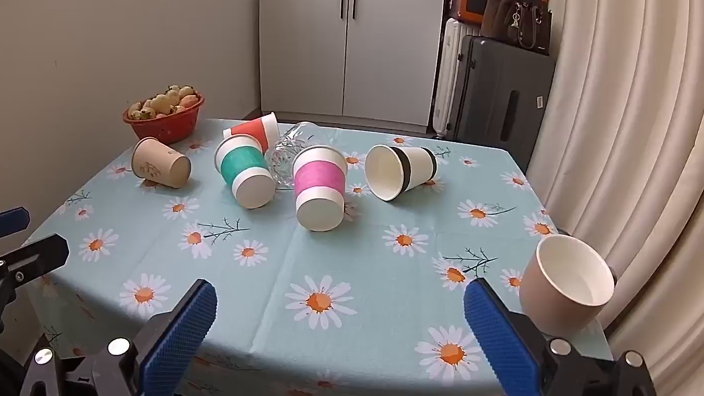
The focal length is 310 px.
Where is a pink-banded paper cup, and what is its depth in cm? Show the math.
Position in the image: (320, 167)
Edges: (294, 188), (344, 188)
Size in pixels = 344 - 294 = 50 px
True size ≈ 5.9 cm
Distance = focal length * true size / size in pixels = 310 * 5.9 / 50 = 36.6 cm
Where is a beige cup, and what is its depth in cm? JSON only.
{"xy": [156, 162], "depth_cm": 40.3}
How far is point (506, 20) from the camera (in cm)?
93.8
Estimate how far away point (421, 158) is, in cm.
42.6
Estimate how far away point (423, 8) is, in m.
1.339
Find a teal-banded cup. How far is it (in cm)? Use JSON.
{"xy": [239, 162], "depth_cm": 38.2}
